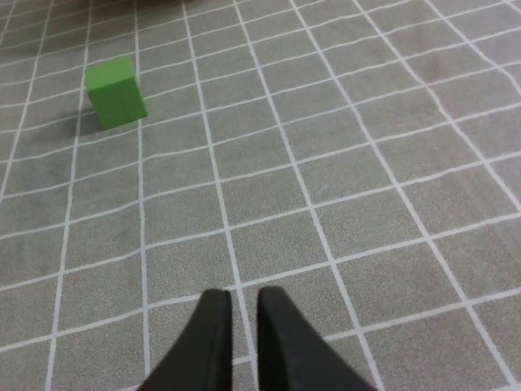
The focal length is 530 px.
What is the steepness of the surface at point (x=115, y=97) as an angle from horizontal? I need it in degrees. 89°
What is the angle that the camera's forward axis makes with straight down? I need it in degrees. 46°
